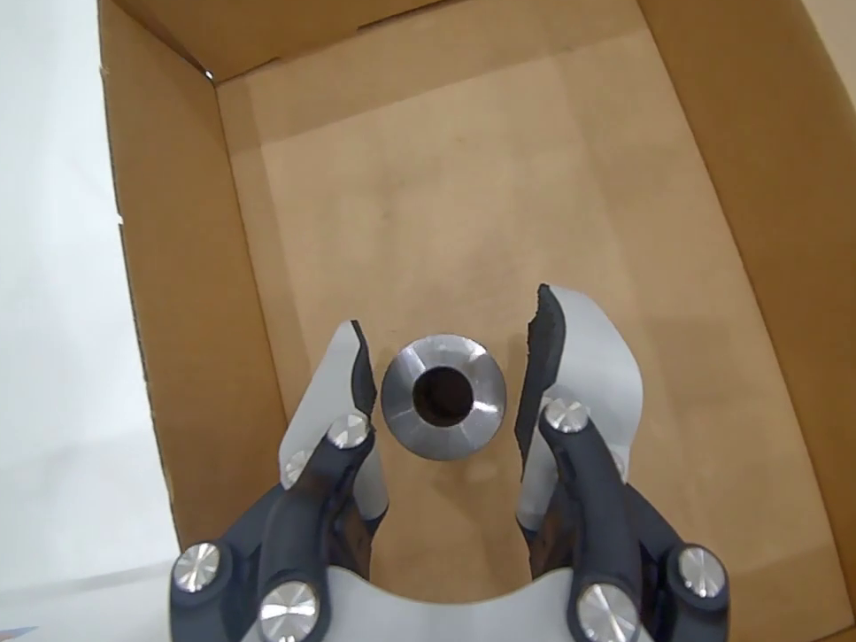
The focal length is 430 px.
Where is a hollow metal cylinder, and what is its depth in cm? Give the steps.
Position in the image: (444, 388)
Endpoints: (438, 335), (448, 459)
Apparent size = √((448 - 438)² + (459 - 335)²) = 124 px
Actual size ≈ 3.7 cm
Distance from the camera = focal length · actual size / apparent size = 430 · 3.7 / 124 = 12.8 cm
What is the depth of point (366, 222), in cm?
18.6
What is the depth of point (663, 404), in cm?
16.6
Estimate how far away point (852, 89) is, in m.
0.109
